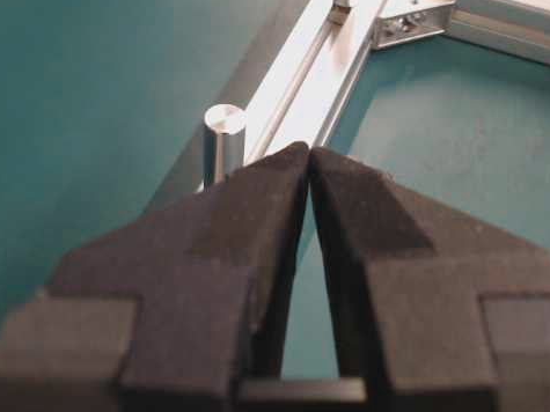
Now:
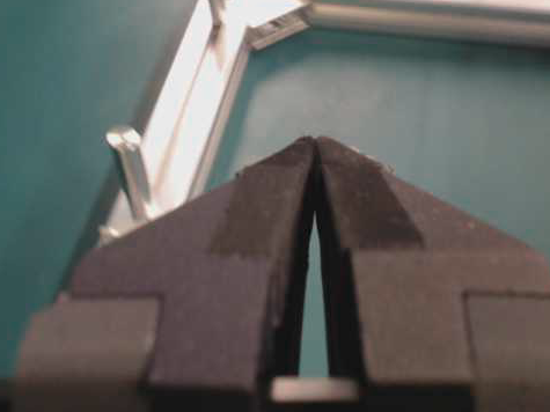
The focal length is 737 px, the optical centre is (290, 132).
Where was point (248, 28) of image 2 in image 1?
[376, 19]
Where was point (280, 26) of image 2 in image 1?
[412, 25]
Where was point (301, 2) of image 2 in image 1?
[442, 0]
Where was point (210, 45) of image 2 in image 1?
[332, 31]
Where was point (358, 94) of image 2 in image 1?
[501, 128]
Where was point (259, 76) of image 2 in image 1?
[381, 84]
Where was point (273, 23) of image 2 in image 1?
[405, 20]
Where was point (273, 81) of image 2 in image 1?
[396, 92]
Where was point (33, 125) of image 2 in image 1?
[91, 86]
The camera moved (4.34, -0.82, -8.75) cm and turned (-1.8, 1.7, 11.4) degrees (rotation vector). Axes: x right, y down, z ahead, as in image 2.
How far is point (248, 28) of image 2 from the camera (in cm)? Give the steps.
Same point in image 1: (376, 19)
Lens distortion: small
With the camera's turn undone = (376, 19) rotated by (1.8, -1.7, -11.4) degrees = (328, -17)
Disparity in x = 328 - 248 = 80 px
Pixels from centre = 328 - 290 = 38 px
Depth = (focal length * move right - pixels from centre * move ahead) / disparity = (737 * 4.34 - 38 * (-8.75)) / 80 = (3198.58 - (-332.5)) / 80 = 3531.08 / 80 = 44.1 cm
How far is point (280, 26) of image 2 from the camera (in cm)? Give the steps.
Same point in image 1: (412, 25)
Lens distortion: small
With the camera's turn undone = (412, 25) rotated by (1.8, -1.7, -11.4) degrees = (365, -18)
Disparity in x = 365 - 280 = 85 px
Pixels from centre = 365 - 290 = 75 px
Depth = (focal length * move right - pixels from centre * move ahead) / disparity = (737 * 4.34 - 75 * (-8.75)) / 85 = (3198.58 - (-656.25)) / 85 = 3854.83 / 85 = 45.4 cm
